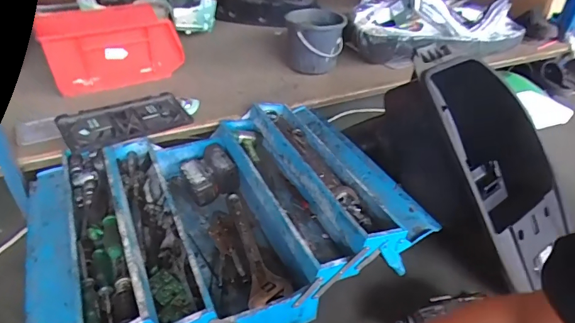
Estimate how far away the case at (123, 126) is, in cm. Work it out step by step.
Edges: (62, 136), (186, 110)
Real size across the view: about 29.7 cm
Size in pixels = sqrt((186 - 62)^2 + (136 - 110)^2) = 127 px
Focal length: about 400 px
Depth = focal length * real size / size in pixels = 400 * 29.7 / 127 = 93.5 cm
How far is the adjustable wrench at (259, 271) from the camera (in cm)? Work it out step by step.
Edges: (234, 193), (258, 308)
Real size across the view: about 26.0 cm
Size in pixels = sqrt((258 - 234)^2 + (308 - 193)^2) = 117 px
Depth = focal length * real size / size in pixels = 400 * 26.0 / 117 = 88.9 cm
